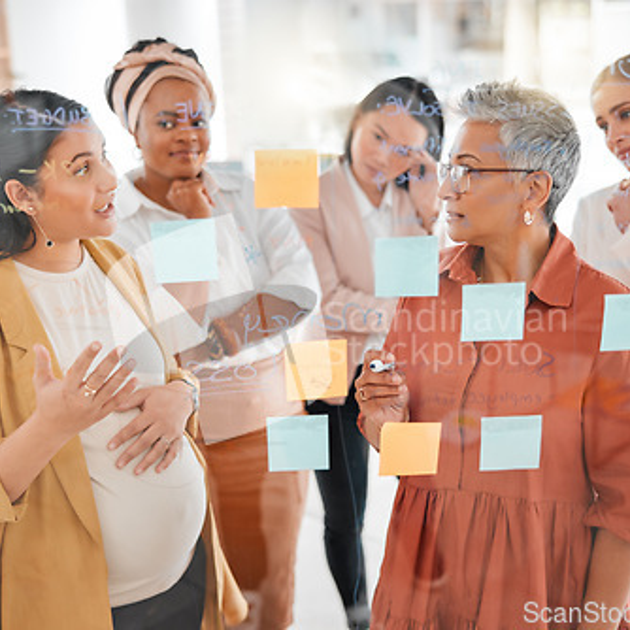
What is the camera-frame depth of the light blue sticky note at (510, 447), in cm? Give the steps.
Opposite edges: (480, 443), (541, 443)
Physical size parallel to the image plane ≈ 11.3 cm
Size in pixels = 541 − 480 = 61 px
Focal length ≈ 750 px
Distance = focal length × physical size / size in pixels = 750 × 11.3 / 61 = 138.9 cm
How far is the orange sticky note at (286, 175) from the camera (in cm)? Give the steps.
Opposite edges: (253, 178), (319, 178)
Physical size parallel to the image plane ≈ 11.4 cm
Size in pixels = 319 − 253 = 66 px
Distance = focal length × physical size / size in pixels = 750 × 11.4 / 66 = 129.5 cm
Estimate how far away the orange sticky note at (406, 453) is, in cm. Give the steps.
Opposite edges: (379, 449), (439, 449)
Physical size parallel to the image plane ≈ 11.5 cm
Size in pixels = 439 − 379 = 60 px
Distance = focal length × physical size / size in pixels = 750 × 11.5 / 60 = 143.8 cm
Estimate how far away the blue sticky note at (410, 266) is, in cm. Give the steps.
Opposite edges: (373, 265), (439, 265)
Physical size parallel to the image plane ≈ 11.8 cm
Size in pixels = 439 − 373 = 66 px
Distance = focal length × physical size / size in pixels = 750 × 11.8 / 66 = 134.1 cm
